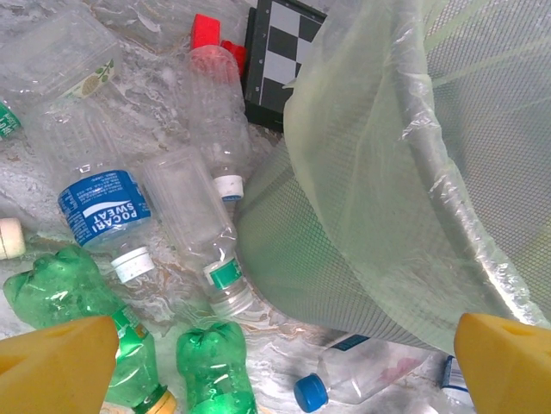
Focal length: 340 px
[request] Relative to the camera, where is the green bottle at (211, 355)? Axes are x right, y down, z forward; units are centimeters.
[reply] -5.8, 12.5, 28.4
